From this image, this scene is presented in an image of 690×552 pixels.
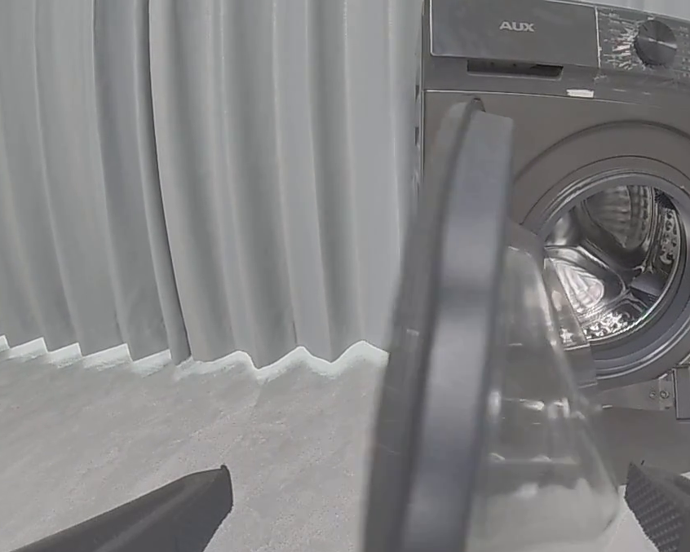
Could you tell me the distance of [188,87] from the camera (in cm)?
100.5

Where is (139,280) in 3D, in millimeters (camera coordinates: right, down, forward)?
(-599, 17, 1203)

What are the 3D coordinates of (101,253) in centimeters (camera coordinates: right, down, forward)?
(-73.4, -6.1, 121.3)

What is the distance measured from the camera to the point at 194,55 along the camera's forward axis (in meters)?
0.977

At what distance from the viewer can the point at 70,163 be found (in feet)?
3.644

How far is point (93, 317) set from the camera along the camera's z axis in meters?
1.269

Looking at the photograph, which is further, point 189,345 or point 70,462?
point 189,345

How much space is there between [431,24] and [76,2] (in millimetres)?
1047

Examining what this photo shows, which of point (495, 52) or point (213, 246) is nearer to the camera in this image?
point (495, 52)

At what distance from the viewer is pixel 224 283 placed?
120.7cm

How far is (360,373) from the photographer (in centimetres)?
118.7

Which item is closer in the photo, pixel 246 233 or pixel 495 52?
pixel 495 52

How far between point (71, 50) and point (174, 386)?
963 millimetres

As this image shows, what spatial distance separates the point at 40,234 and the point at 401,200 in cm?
110.4

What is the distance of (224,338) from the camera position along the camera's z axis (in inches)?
49.56

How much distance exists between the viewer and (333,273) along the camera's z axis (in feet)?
3.801

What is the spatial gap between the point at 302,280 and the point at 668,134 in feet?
3.033
